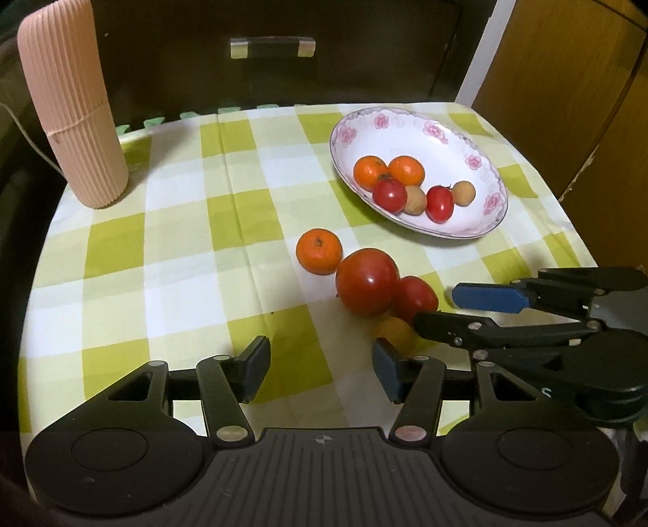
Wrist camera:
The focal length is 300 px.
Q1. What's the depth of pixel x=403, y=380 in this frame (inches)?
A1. It's about 3.9 in away.

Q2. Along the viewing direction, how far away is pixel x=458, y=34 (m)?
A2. About 0.268 m.

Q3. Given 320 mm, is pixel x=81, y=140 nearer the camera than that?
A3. yes

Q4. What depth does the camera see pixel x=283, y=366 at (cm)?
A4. About 18.1 cm from the camera.

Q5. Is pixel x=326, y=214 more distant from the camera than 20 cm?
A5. yes

